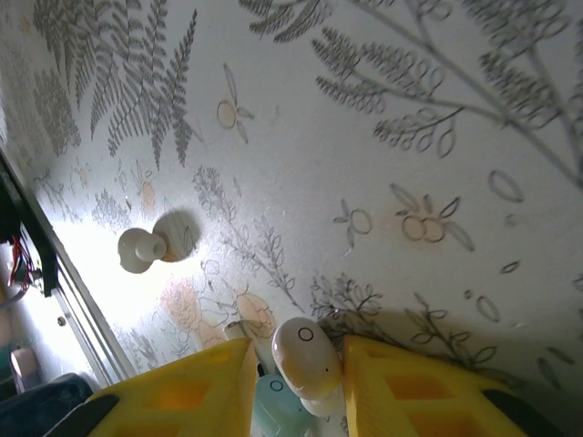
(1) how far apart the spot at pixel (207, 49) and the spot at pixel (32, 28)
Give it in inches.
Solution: Around 6.7in, point to point.
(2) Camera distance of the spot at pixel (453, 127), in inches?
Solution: Its depth is about 2.5in.
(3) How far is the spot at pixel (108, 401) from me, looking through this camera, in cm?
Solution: About 6.1cm from the camera.
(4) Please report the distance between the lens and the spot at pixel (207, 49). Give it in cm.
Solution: I'd say 10.3cm.
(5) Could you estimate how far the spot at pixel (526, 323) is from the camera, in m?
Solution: The spot at pixel (526, 323) sits about 0.063m away.
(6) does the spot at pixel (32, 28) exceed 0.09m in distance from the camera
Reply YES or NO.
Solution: YES
